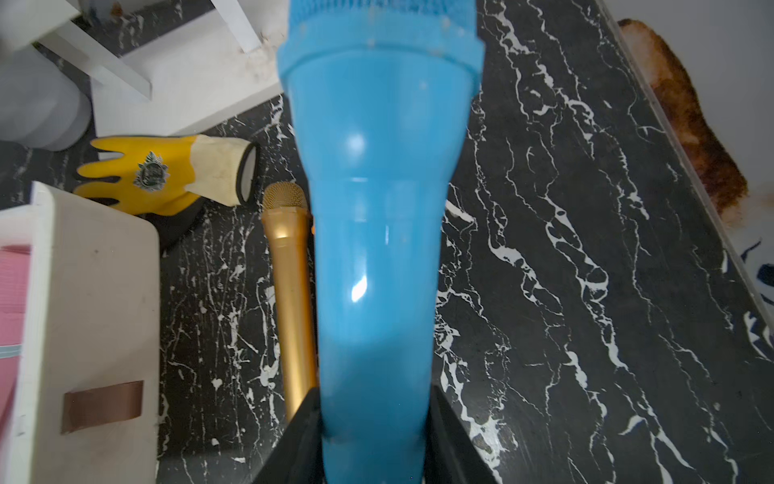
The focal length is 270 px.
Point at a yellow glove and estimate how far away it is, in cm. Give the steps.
Position in the image: (170, 170)
Edge pixels: (86, 177), (255, 174)
Size in the image = sqrt((255 - 86)**2 + (177 - 174)**2) = 169 px
Actual size ~ 20.9 cm
Depth = focal length * actual size / size in the image = 270 * 20.9 / 169 = 33.4 cm
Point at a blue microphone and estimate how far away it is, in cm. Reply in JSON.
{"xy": [380, 64], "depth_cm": 5.5}
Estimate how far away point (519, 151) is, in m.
0.278
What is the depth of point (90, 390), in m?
0.165
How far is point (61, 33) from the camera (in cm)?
26.2
